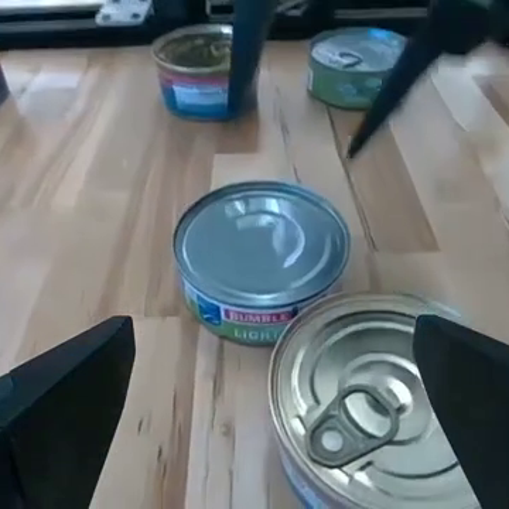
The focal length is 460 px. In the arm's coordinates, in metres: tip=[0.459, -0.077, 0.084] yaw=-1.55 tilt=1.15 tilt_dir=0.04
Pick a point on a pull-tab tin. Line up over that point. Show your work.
Pull-tab tin: at (371, 410)
Where the gripper would land: (277, 437)
Gap right in the picture ≈ 0.032 m
Gap up in the picture ≈ 0.008 m
Picture right, in the arm's axes = (cos(yaw), sin(yaw)) = (cos(-1.55), sin(-1.55)) = (0.021, -1.000)
Picture up, in the arm's axes = (-sin(yaw), cos(yaw)) = (1.000, 0.021)
Move = gap right × picture right + gap up × picture up = 0.032 × (0.021, -1.000) + 0.008 × (1.000, 0.021) = (0.009, -0.032) m
Goal = tip + move = (0.459, -0.077) + (0.009, -0.032) = (0.468, -0.109) m
Length of the move = √(0.009² + (-0.032)²) = 0.033 m
Lined up to begin with (within 0.02 m)? 0.033 ≥ 0.02, so no
